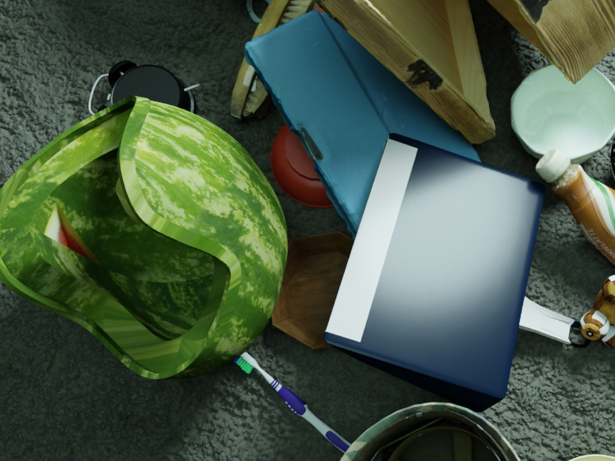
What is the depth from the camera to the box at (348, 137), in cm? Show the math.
Edge pixels: (247, 42), (357, 230)
Physical span across the view: about 22.7 cm
Span in pixels = sqrt((357 - 247)^2 + (230 - 42)^2) = 218 px
Focal length: about 730 px
Depth = focal length * physical span / span in pixels = 730 * 22.7 / 218 = 76.0 cm
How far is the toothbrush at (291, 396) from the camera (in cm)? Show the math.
Edge pixels: (239, 356), (347, 449)
Physical span across the view: about 15.0 cm
Span in pixels = sqrt((347 - 239)^2 + (449 - 356)^2) = 143 px
Depth = focal length * physical span / span in pixels = 730 * 15.0 / 143 = 76.6 cm
